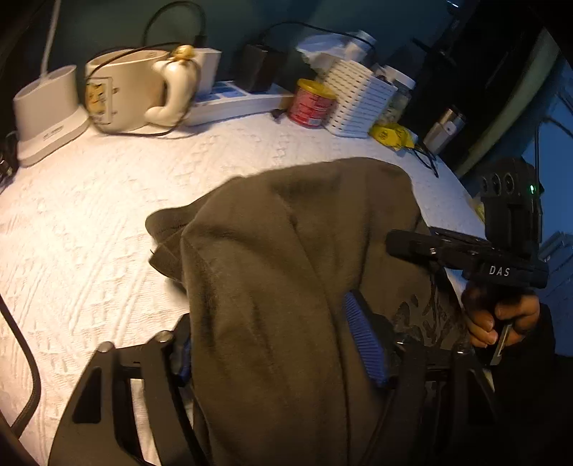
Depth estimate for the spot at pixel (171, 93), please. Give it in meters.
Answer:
The camera is separated from the spot at pixel (171, 93) by 0.153 meters.
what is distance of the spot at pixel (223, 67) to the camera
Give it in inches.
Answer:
The estimated depth of the spot at pixel (223, 67) from the camera is 8.8 inches.
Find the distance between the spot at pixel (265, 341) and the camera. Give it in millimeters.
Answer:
The camera sees the spot at pixel (265, 341) at a depth of 85 millimeters.
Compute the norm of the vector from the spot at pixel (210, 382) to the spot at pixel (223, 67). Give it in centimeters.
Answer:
Measured point to point, the spot at pixel (210, 382) and the spot at pixel (223, 67) are 32.8 centimeters apart.
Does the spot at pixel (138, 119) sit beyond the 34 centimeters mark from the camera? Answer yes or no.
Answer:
no
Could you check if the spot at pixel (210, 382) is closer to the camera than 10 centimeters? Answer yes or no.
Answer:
yes
